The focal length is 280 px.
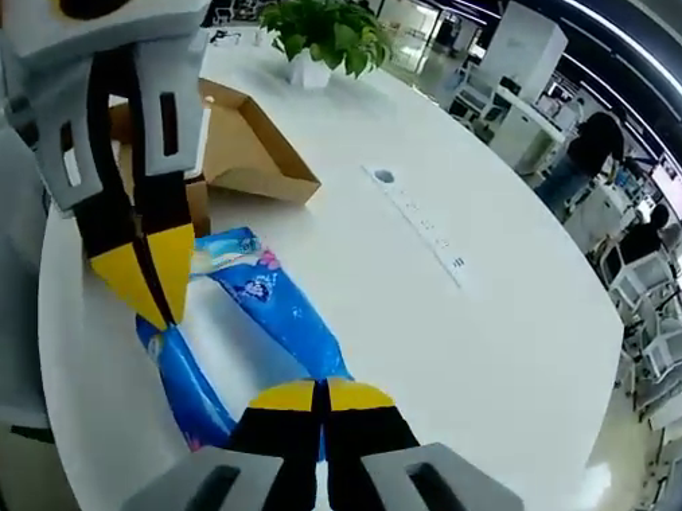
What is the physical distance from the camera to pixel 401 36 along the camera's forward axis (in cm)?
459.9

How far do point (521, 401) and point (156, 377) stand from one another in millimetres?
462

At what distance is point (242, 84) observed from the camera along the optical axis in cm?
64.4

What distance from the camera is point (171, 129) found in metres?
0.09

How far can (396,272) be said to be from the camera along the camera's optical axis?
0.38m

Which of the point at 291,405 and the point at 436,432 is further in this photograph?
the point at 436,432

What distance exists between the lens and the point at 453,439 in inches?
10.23

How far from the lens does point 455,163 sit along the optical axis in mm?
661

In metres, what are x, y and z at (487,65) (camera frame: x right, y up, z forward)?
(2.786, 3.484, 3.843)

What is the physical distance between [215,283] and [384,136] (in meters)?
0.60

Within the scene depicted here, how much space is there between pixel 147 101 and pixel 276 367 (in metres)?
0.13

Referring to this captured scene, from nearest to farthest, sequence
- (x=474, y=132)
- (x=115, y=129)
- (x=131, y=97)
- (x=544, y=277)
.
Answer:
(x=131, y=97)
(x=115, y=129)
(x=544, y=277)
(x=474, y=132)

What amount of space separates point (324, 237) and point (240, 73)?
0.68 meters

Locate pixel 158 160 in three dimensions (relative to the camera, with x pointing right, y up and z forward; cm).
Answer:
(-7.0, 3.7, 8.9)

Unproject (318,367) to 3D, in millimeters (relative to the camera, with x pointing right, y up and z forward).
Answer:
(-10, -50, 120)

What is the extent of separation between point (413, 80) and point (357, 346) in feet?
17.04

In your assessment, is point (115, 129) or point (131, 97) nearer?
point (131, 97)

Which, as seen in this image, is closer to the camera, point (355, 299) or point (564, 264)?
point (355, 299)

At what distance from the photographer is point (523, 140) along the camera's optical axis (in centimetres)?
230.4

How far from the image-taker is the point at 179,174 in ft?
0.32

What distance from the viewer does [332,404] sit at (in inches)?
3.31

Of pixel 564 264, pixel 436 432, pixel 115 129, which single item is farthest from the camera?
pixel 564 264

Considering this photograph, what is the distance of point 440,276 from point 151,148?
395mm
